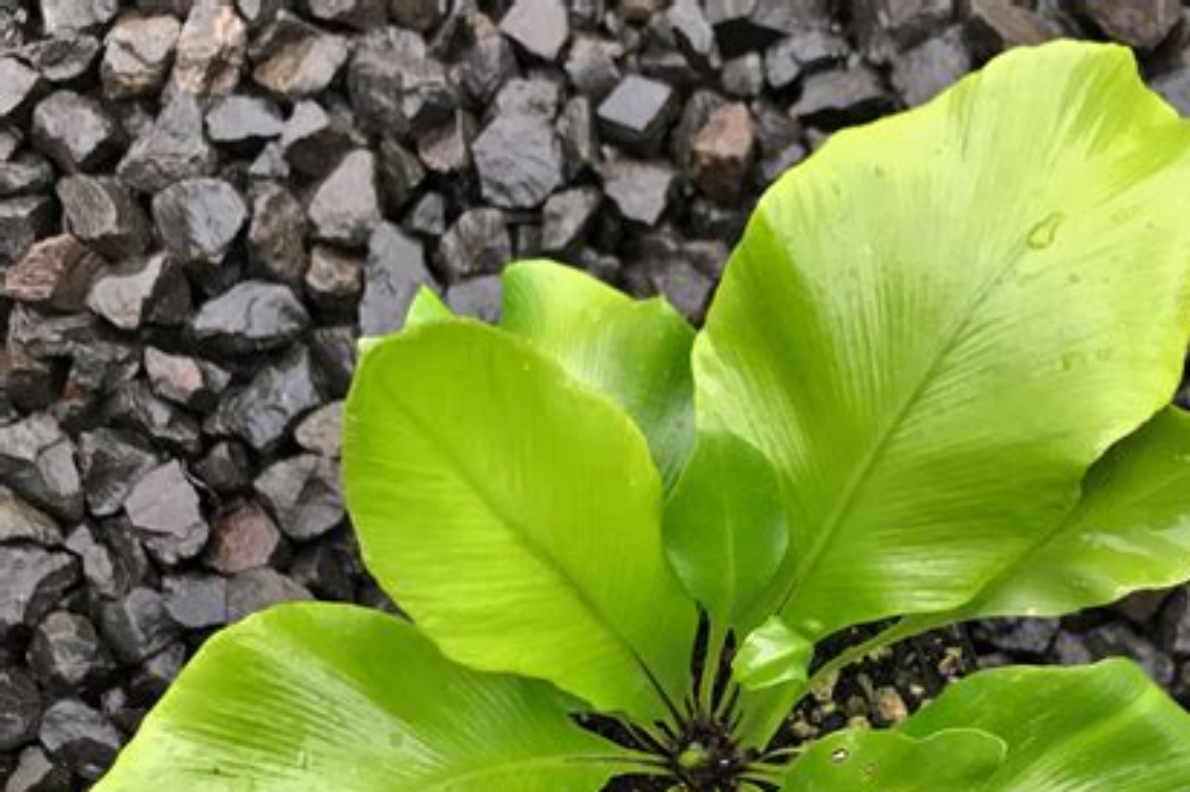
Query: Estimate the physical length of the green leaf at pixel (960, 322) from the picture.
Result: 153 millimeters
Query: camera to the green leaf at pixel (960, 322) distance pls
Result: 547 millimeters
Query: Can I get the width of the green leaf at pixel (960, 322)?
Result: 101 millimeters
